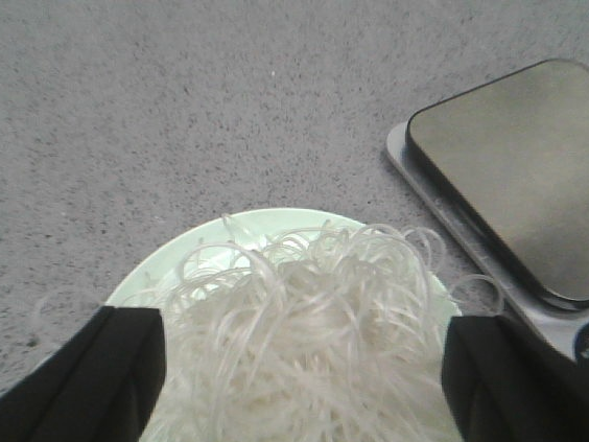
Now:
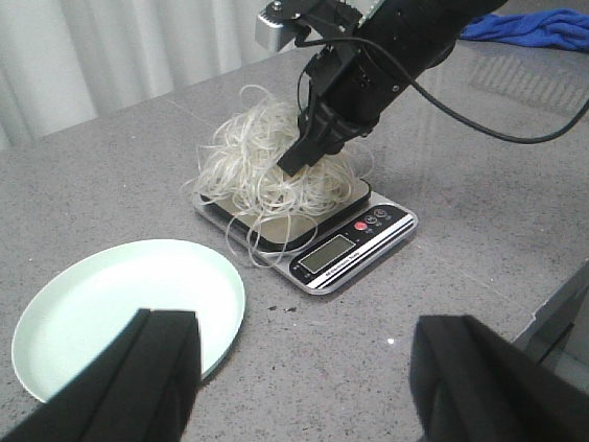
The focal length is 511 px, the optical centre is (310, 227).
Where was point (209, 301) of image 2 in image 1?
hidden
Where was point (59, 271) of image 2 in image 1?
[161, 220]
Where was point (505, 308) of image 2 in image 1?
out of view
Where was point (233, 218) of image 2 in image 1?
[470, 210]
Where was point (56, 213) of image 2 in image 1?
[168, 103]
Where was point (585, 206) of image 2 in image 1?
out of view
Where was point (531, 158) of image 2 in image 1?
out of view
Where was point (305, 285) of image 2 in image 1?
out of view
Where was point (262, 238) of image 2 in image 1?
[528, 273]
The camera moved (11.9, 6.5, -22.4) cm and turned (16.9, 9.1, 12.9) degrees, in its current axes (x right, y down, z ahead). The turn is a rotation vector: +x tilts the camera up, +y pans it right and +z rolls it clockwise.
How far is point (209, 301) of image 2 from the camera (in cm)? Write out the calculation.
In image 1: hidden, so can't triangulate
Depth ≈ 44.7 cm
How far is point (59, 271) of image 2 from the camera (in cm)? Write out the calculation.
In image 1: (161, 220)
Lens distortion: small
Corrected for the turn = (161, 220) rotated by (-16.9, -9.1, -12.9) degrees = (78, 427)
Parallax in y = 427 − 271 = 156 px
Pixels from centre = 427 − 227 = 200 px
Depth = (focal length × move down − pixels from centre × move ahead) / parallax = (511 × 6.5 − 200 × (-22.4)) / 156 = (3321.5 − (-4480)) / 156 = 7801.5 / 156 = 50.0 cm
